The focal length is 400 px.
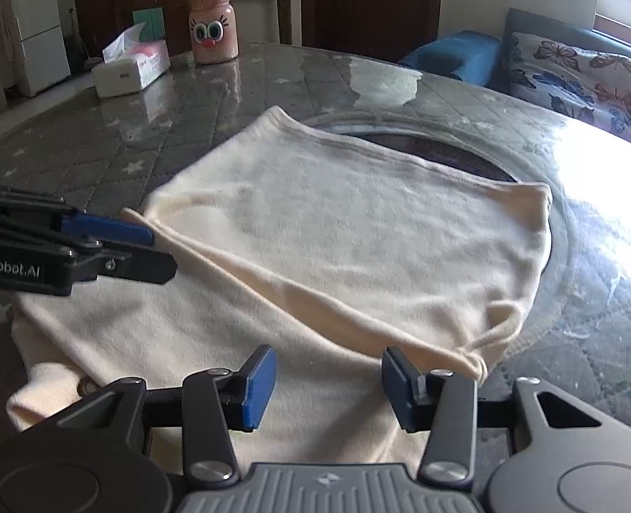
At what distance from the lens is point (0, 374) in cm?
18.0

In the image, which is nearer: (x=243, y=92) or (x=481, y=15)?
(x=243, y=92)

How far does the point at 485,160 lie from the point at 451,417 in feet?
1.11

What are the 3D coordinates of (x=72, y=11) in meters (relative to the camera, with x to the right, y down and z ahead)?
(-2.664, -2.654, 3.120)

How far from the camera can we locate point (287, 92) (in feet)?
1.58

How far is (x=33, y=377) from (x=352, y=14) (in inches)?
99.28

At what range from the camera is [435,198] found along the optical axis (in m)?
0.30

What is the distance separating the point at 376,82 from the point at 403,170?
0.813 feet

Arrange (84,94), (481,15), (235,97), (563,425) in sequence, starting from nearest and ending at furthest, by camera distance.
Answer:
(563,425)
(235,97)
(84,94)
(481,15)

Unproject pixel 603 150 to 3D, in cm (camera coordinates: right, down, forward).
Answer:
(35.5, -13.2, 38.7)

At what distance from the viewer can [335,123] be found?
406 millimetres

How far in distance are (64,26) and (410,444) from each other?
4.70 metres

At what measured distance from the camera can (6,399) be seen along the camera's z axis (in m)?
0.17

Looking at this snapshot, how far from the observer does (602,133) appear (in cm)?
42.7

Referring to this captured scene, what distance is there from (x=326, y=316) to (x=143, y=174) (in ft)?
0.79

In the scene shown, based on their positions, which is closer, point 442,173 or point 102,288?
point 102,288

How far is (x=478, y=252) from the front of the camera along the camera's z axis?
25.2 cm

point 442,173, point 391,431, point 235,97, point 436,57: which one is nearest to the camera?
point 391,431

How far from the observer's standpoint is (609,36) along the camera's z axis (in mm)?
1254

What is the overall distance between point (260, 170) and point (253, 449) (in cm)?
23.8

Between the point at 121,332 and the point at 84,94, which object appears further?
the point at 84,94

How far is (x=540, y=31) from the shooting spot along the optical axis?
1.36 m

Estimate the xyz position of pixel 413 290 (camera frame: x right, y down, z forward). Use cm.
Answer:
(5.7, 2.0, 23.0)
